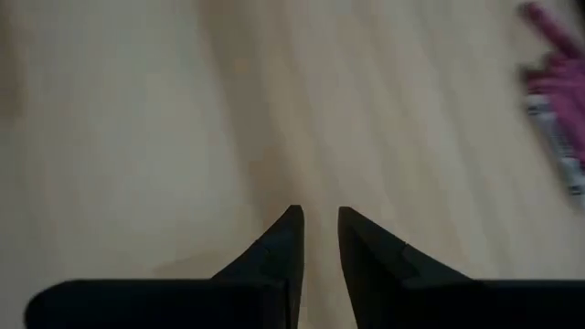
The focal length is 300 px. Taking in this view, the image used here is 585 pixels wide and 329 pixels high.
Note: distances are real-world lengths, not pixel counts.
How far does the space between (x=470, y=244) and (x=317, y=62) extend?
155 millimetres

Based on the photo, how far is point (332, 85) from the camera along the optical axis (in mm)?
195

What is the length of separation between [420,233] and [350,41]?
135 mm

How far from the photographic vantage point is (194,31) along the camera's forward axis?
0.188 m

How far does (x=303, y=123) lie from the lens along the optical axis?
189 mm

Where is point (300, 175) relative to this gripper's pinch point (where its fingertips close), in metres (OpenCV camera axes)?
(-0.008, -0.013, 0.075)

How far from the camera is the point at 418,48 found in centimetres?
20.6

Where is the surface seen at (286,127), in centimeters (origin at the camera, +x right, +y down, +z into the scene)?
(-0.6, -2.4, 18.7)

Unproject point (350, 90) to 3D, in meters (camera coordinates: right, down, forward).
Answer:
(0.036, -0.050, 0.196)

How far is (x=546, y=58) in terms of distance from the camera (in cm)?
21.9

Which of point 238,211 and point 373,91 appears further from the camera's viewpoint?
point 373,91

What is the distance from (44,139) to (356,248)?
18.5 centimetres

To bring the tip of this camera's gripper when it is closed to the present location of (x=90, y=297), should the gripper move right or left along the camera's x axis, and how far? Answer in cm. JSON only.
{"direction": "left", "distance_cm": 3.5}

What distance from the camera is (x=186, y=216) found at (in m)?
0.172

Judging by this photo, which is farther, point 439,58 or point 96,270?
point 439,58

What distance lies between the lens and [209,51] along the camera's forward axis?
18.7cm

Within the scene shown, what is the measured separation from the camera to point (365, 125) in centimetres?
19.4

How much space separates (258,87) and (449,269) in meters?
0.155

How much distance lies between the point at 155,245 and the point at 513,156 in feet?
0.784

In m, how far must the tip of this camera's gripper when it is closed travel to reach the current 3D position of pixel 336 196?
0.078

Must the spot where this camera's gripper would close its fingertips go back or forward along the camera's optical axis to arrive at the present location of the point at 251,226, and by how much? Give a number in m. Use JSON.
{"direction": "forward", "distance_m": 0.067}

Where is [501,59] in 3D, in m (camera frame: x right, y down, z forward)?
(0.150, -0.077, 0.214)

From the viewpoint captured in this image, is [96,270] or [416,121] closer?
[96,270]

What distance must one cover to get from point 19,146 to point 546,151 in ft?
1.102

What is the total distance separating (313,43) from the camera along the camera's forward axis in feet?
0.647
